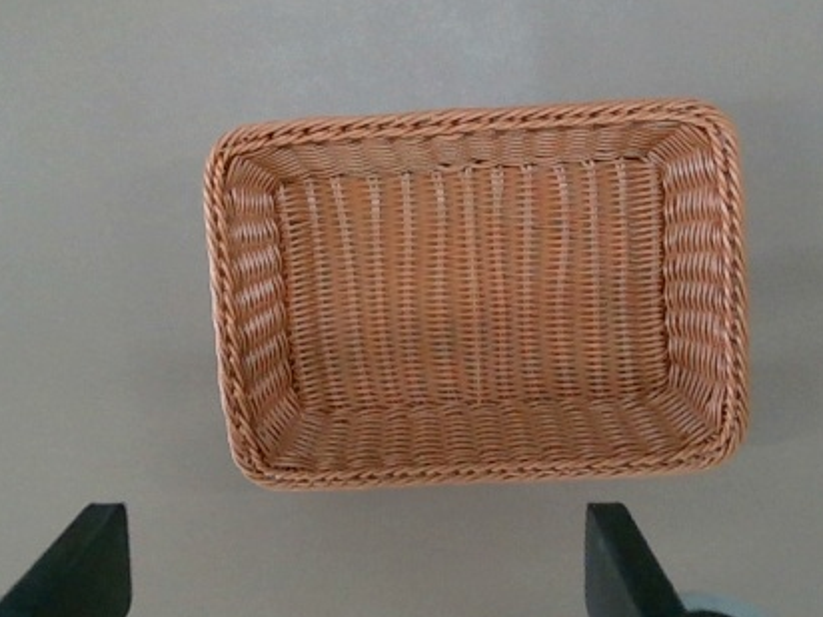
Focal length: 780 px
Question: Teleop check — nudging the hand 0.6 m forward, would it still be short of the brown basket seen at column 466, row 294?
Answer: No.

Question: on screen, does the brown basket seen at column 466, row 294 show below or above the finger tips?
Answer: Above.

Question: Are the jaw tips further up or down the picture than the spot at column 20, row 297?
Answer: Down.

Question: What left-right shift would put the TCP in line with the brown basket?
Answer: 0.051 m to the right.

